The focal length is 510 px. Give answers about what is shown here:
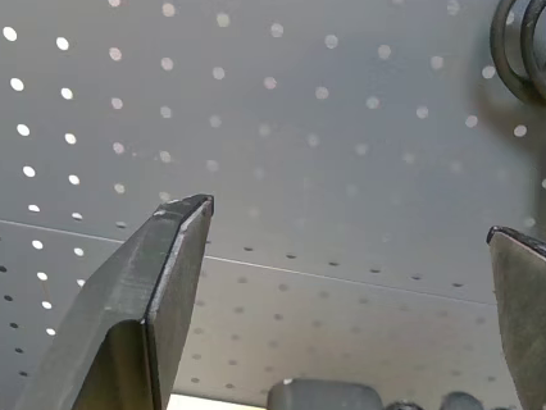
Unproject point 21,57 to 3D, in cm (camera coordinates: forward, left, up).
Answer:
(24.2, 11.5, 6.8)

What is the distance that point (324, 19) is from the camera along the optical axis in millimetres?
213

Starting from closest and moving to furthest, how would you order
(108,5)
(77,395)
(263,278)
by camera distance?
(77,395) → (108,5) → (263,278)

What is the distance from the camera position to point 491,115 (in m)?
0.224

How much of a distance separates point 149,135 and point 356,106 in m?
0.102

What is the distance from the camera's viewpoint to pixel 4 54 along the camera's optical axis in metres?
0.243

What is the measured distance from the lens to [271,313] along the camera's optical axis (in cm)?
30.4

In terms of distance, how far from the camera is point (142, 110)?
247mm

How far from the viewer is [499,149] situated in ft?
0.761

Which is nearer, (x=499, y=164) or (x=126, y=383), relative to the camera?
(x=126, y=383)

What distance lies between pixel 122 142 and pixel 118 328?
0.192m

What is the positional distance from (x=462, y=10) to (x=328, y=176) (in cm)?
9.7

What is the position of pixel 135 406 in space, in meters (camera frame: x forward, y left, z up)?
(0.087, 0.023, -0.034)

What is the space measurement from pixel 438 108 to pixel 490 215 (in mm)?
67

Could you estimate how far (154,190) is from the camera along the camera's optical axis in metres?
0.270

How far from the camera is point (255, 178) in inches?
10.16

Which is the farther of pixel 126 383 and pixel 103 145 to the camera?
pixel 103 145

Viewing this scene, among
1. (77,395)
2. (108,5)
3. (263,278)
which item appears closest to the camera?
(77,395)

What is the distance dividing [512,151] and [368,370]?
168 millimetres

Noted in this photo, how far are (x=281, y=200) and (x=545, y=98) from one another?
133mm

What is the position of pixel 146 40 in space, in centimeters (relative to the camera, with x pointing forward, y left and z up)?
(22.9, 5.6, 7.3)

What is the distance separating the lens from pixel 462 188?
0.246 metres
